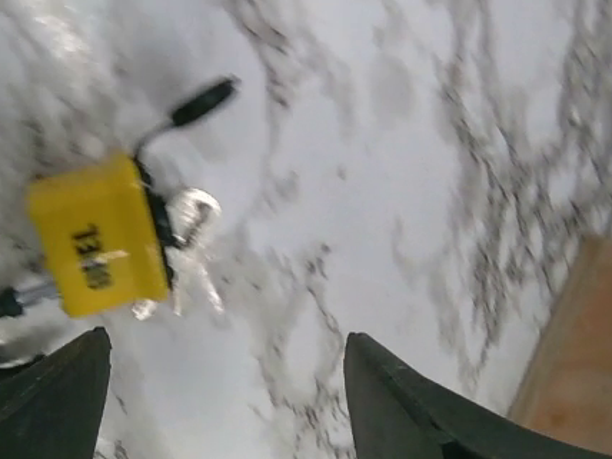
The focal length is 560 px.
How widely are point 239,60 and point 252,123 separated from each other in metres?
0.023

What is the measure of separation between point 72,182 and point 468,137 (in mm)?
178

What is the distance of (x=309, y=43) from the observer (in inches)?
8.46

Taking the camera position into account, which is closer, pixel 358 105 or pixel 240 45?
pixel 240 45

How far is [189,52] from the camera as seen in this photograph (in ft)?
0.633

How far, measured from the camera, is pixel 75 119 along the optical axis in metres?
0.179

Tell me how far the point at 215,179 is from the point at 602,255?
0.756ft

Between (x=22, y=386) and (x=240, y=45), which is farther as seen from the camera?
(x=240, y=45)

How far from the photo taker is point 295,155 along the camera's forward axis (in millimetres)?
224

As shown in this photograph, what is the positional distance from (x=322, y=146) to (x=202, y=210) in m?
0.056

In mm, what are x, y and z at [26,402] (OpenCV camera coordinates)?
(-47, 29, 88)

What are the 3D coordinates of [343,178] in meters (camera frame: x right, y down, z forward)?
(0.015, -0.021, 0.238)

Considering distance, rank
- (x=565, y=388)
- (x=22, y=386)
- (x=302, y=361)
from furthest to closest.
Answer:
(x=565, y=388), (x=302, y=361), (x=22, y=386)

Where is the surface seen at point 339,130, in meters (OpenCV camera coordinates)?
(0.013, -0.039, 0.231)

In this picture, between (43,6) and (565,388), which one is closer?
(43,6)

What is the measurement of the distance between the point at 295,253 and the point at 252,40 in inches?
3.35

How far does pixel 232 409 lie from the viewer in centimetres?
24.2

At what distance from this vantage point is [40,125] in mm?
174

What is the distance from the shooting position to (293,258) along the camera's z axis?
237 mm

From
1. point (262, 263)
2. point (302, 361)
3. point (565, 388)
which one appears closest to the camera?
point (262, 263)

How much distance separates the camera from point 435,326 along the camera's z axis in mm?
291

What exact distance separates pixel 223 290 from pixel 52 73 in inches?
3.99

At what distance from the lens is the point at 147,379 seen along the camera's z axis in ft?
0.713
